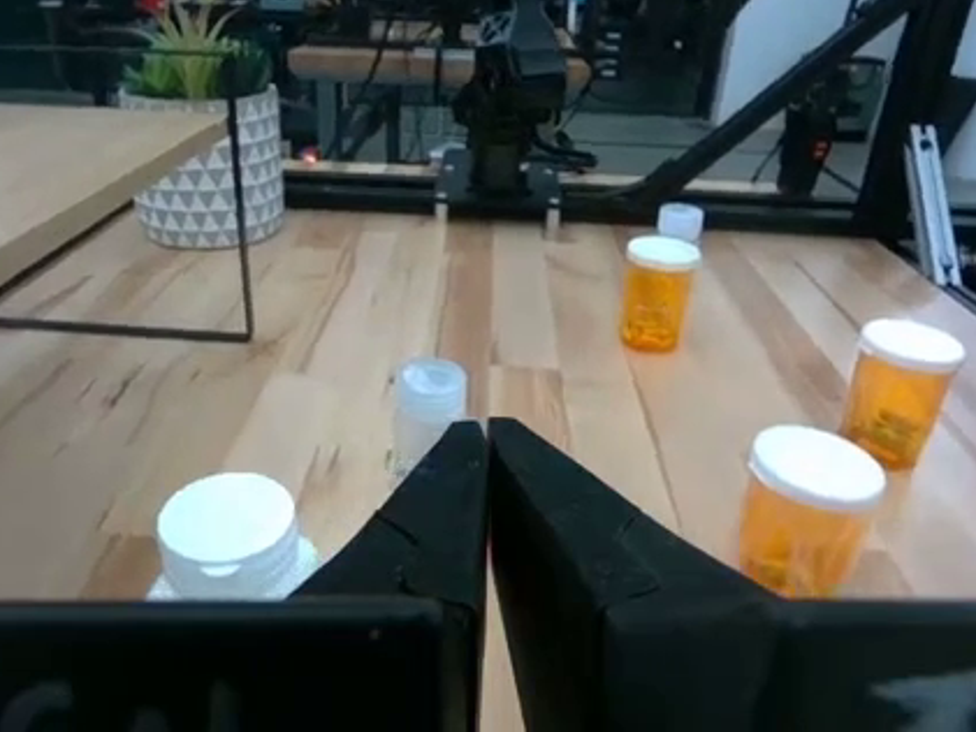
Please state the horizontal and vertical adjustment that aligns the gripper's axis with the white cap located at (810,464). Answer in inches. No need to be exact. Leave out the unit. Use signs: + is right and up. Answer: [5, -3]
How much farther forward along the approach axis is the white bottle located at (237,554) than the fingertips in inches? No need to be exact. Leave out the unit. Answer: 3
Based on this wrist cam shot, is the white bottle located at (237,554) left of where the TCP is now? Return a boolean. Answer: True
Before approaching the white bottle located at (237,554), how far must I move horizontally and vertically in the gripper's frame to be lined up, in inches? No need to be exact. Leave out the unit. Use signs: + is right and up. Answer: [-2, -3]
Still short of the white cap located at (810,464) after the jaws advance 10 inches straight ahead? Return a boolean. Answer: False
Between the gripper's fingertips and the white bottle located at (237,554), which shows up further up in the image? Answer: The gripper's fingertips
